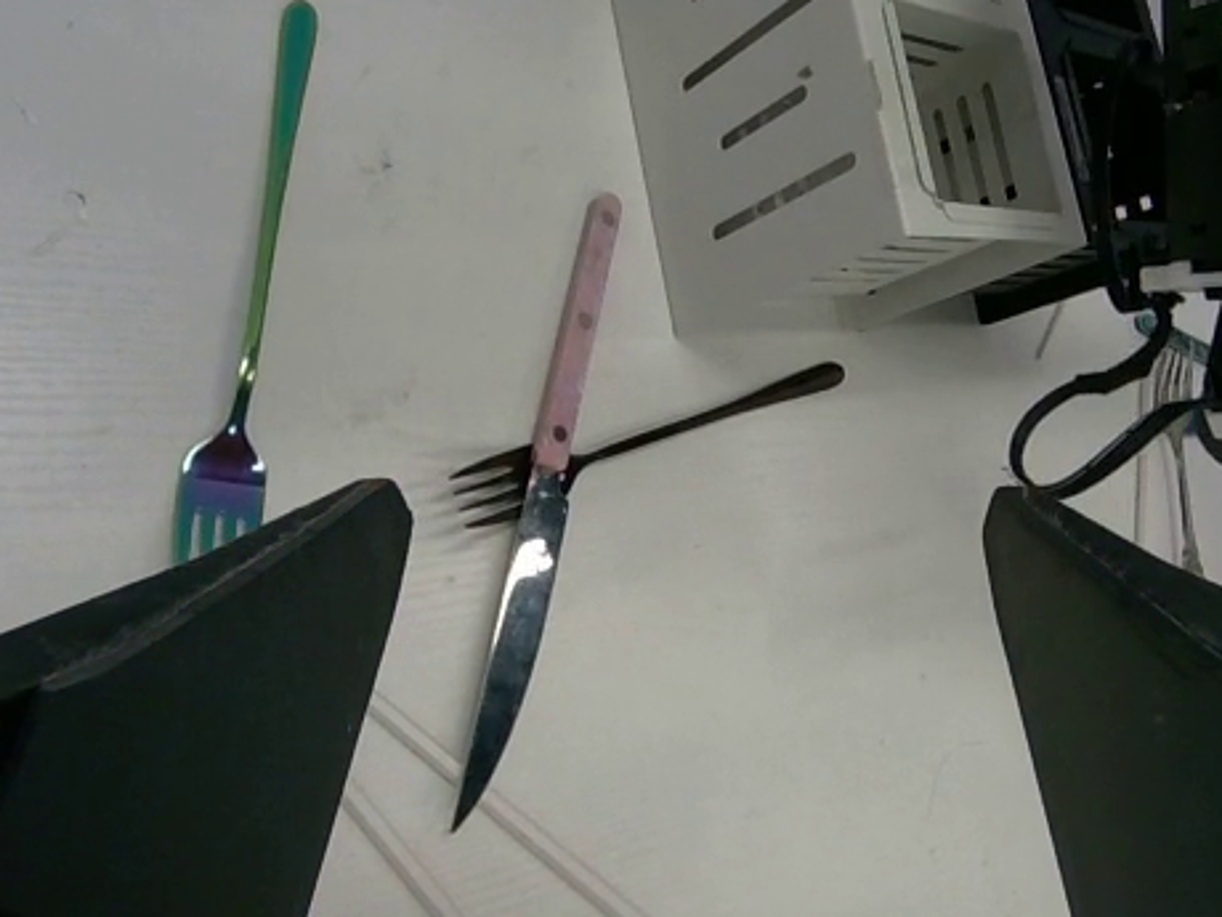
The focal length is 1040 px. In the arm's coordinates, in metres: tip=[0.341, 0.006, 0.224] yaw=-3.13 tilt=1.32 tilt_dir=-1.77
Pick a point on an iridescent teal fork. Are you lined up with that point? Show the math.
Iridescent teal fork: at (224, 477)
Spot straight below the gripper: (263, 635)
Offset right in the picture ~ -0.018 m
Offset up in the picture ~ 0.044 m
Picture right, in the arm's axes = (cos(yaw), sin(yaw)) = (cos(-3.13), sin(-3.13)) = (-1.000, -0.012)
Picture up, in the arm's axes = (-sin(yaw), cos(yaw)) = (0.012, -1.000)
Move = offset right * picture right + offset up * picture up = -0.018 * (-1.000, -0.012) + 0.044 * (0.012, -1.000) = (0.019, -0.044) m
New position = tip + move = (0.341, 0.006) + (0.019, -0.044) = (0.360, -0.038) m
Distance to move = sqrt(0.019**2 + (-0.044)**2) = 0.048 m
Lined up (within 0.02 m)? 0.048 >= 0.02, so no
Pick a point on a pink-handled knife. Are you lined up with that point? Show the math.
Pink-handled knife: at (543, 522)
Spot straight below the gripper: (263, 635)
Offset right in the picture ~ 0.086 m
Offset up in the picture ~ 0.046 m
Picture right, in the arm's axes = (cos(yaw), sin(yaw)) = (cos(-3.13), sin(-3.13)) = (-1.000, -0.012)
Picture up, in the arm's axes = (-sin(yaw), cos(yaw)) = (0.012, -1.000)
Move = offset right * picture right + offset up * picture up = 0.086 * (-1.000, -0.012) + 0.046 * (0.012, -1.000) = (-0.085, -0.047) m
New position = tip + move = (0.341, 0.006) + (-0.085, -0.047) = (0.256, -0.041) m
Distance to move = sqrt((-0.085)**2 + (-0.047)**2) = 0.097 m
Lined up (within 0.02 m)? 0.097 >= 0.02, so no
